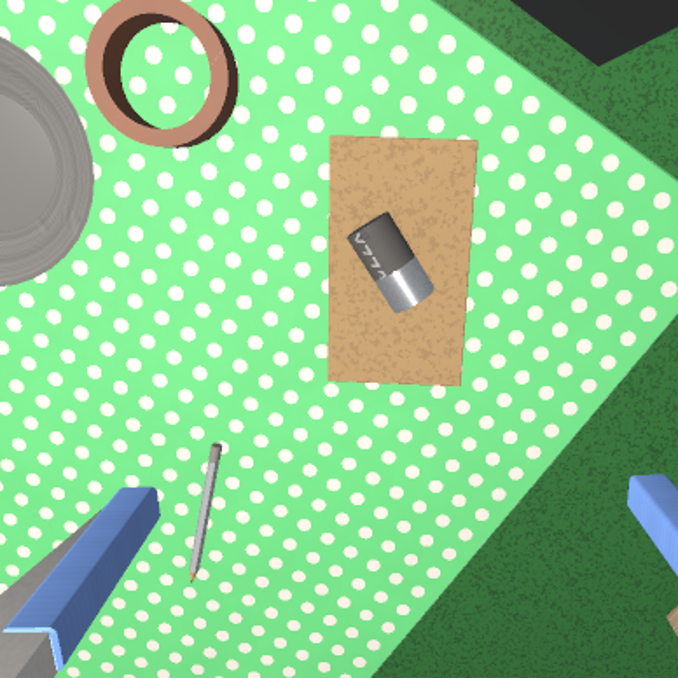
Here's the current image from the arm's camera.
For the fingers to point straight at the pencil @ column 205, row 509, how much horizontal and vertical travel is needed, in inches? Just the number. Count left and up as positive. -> (6.4, -9.2)
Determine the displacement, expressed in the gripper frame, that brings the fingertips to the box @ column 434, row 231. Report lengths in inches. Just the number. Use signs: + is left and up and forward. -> (-1.3, 0.7, 10.6)
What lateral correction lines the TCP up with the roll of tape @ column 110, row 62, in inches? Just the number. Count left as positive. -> 7.8
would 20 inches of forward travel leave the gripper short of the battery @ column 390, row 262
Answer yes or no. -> no
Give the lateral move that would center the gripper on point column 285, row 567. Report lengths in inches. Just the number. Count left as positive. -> 3.8
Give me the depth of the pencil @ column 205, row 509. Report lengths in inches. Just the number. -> 17.8
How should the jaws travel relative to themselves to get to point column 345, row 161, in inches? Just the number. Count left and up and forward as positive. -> (1.2, 2.6, 10.6)
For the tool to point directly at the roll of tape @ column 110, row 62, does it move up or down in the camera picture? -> up
